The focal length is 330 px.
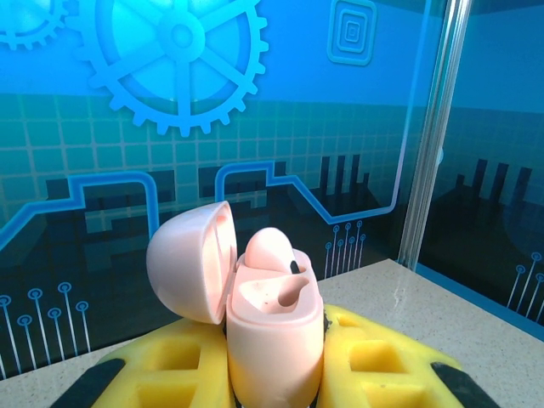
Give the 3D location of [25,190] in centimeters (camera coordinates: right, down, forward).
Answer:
(-32.9, -1.7, 43.7)

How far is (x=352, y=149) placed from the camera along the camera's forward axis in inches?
28.30

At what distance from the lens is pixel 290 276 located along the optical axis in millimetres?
77

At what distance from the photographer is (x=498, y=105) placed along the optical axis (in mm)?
690

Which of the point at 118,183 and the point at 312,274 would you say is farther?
the point at 118,183

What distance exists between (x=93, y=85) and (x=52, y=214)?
7.43 inches

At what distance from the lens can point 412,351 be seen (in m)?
0.06

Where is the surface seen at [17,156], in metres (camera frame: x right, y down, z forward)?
(-0.328, -0.060, 0.422)

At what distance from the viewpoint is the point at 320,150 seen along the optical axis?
2.219 feet

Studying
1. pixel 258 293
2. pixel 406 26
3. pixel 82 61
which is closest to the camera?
pixel 258 293

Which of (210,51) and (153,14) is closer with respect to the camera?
(153,14)

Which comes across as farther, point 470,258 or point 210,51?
point 470,258

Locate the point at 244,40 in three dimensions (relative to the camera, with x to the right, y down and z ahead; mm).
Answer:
(-44, -263, 530)

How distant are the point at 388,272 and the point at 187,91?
25.13 inches

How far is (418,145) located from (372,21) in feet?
1.08

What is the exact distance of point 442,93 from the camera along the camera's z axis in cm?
76.8

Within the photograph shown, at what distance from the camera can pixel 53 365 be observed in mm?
509

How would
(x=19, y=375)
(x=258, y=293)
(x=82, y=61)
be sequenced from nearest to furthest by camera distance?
(x=258, y=293)
(x=82, y=61)
(x=19, y=375)

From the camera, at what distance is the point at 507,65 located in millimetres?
666

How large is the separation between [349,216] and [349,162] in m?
0.13

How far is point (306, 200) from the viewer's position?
69.5 centimetres

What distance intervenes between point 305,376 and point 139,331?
23.70 inches

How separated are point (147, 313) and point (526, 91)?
2.736 ft
